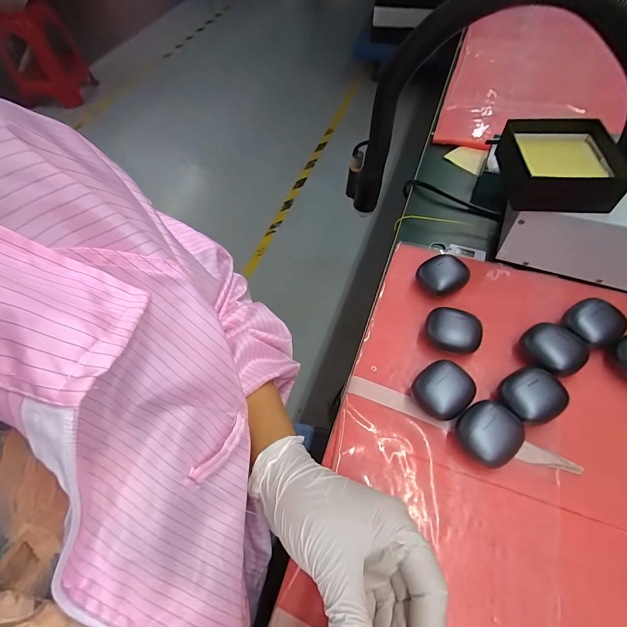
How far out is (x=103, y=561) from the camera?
17.1cm

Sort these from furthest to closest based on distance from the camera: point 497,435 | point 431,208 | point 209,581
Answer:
point 431,208, point 497,435, point 209,581

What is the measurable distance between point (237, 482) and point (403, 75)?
1.470 ft

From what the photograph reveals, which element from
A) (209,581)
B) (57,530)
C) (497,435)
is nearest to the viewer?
(57,530)

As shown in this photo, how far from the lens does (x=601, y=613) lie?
0.251 metres

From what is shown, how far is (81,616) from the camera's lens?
0.520 ft

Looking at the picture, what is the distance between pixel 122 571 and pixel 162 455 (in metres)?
0.058

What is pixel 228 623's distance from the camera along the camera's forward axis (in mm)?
186

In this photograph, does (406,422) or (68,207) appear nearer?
(68,207)

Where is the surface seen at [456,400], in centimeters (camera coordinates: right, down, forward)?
(13.2, 8.3, 32.6)

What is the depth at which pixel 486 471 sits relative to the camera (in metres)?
0.311

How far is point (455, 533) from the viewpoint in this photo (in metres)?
0.284

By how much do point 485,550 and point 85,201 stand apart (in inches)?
14.08

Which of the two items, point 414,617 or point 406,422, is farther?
point 406,422

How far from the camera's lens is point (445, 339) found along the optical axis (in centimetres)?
36.9

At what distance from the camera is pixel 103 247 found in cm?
16.0

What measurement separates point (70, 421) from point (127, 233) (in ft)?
0.288

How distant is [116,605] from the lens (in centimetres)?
16.9

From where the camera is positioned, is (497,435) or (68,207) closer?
(68,207)

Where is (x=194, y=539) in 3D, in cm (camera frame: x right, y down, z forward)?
(-6.8, 12.9, 19.4)

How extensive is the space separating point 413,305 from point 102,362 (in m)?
0.353

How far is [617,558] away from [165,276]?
0.390 meters

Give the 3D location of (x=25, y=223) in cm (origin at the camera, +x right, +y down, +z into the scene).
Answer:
(-11.2, -3.4, 13.8)
